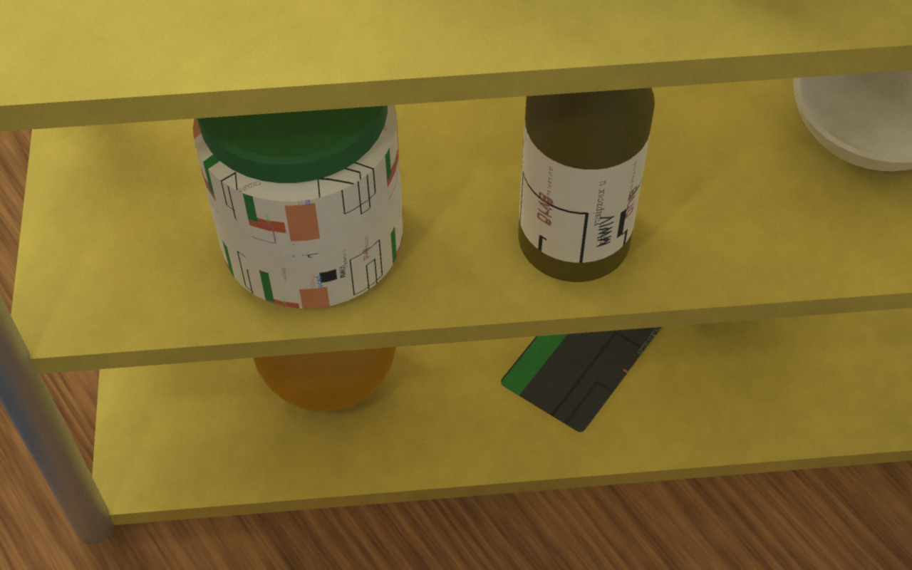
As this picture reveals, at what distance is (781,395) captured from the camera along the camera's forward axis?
74.3cm

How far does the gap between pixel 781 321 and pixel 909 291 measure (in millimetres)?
178

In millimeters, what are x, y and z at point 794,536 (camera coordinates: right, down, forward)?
(176, 131, 710)

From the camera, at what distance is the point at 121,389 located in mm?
746

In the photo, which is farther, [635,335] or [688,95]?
[635,335]

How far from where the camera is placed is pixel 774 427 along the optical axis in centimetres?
73.2

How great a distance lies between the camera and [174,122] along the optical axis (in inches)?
25.52

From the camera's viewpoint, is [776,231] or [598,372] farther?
[598,372]

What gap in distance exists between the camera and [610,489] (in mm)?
726

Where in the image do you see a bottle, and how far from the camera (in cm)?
(582, 179), 53.7 cm

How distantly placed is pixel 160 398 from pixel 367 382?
0.402ft

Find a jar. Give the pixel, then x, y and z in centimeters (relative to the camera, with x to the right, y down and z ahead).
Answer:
(305, 200), at (-5.7, -3.2, 52.0)

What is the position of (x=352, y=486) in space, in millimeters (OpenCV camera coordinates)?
(-54, 106, 713)

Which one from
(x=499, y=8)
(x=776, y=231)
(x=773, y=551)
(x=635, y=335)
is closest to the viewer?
(x=499, y=8)

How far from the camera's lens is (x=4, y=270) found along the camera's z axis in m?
0.81

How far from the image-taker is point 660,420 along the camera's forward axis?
0.73 metres

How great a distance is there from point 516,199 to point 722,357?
0.20 meters

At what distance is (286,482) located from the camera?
2.344 ft

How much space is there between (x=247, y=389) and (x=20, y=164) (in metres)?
0.23
